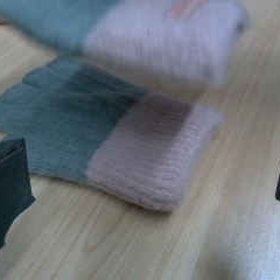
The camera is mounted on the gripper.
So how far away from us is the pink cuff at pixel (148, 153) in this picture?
145 mm
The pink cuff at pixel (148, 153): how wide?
53 mm
